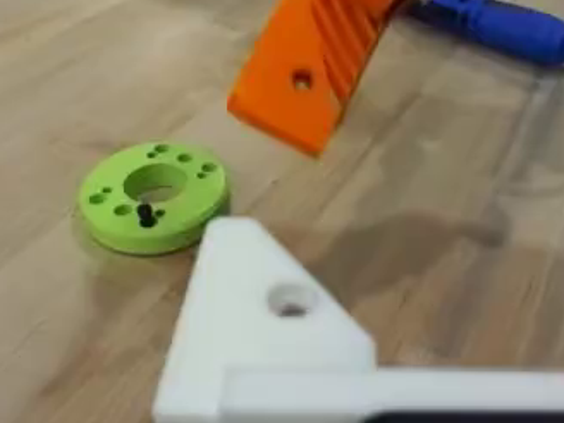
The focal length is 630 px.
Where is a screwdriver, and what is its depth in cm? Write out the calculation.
Location: (506, 26)
Edges: (498, 50), (512, 6)
Size in pixels = √((512 - 498)² + (50 - 6)²) = 46 px
True size ≈ 4.3 cm
Depth = focal length · true size / size in pixels = 630 · 4.3 / 46 = 58.9 cm
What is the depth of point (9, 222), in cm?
38.1
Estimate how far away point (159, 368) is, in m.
0.312
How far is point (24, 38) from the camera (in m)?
0.554
